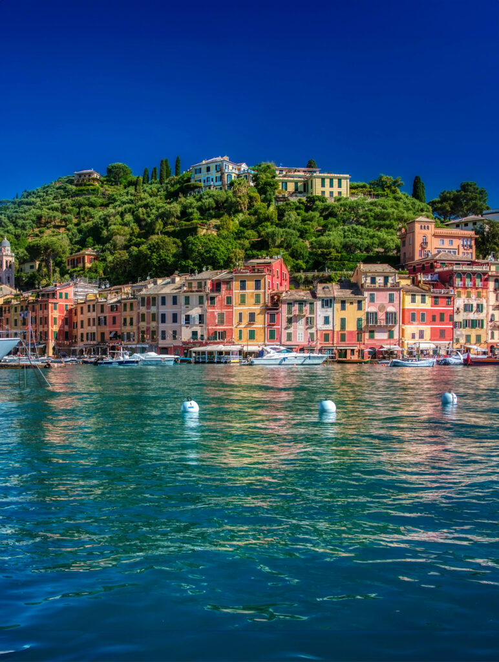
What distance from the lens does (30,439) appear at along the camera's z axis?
16281 millimetres

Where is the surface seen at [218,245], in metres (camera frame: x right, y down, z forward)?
(-4.00, -11.16, 73.06)

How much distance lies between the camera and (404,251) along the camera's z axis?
76.7m

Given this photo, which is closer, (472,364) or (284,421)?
(284,421)

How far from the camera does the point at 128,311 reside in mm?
70188

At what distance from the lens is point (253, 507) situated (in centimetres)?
976

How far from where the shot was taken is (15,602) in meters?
6.39

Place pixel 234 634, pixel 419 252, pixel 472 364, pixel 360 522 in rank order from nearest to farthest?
pixel 234 634, pixel 360 522, pixel 472 364, pixel 419 252

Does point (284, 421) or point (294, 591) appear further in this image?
point (284, 421)

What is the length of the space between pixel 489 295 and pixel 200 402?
2011 inches

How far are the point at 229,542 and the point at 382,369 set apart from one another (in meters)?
45.0

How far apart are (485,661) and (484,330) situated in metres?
64.8

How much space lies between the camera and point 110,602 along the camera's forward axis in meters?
6.40

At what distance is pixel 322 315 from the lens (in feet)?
204

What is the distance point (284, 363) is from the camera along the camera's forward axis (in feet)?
178

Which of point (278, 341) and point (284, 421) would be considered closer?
point (284, 421)

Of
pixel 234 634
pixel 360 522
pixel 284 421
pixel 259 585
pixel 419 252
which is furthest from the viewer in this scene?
pixel 419 252

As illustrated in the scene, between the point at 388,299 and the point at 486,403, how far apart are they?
1497 inches

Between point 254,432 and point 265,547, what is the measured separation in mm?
9238

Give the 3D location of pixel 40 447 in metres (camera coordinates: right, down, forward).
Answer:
(-5.62, 3.13, 15.06)

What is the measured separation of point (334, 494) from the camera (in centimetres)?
1058

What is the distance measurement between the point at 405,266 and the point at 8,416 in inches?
2452

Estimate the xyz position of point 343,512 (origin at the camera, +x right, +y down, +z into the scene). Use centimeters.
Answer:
(159, 309, 951)
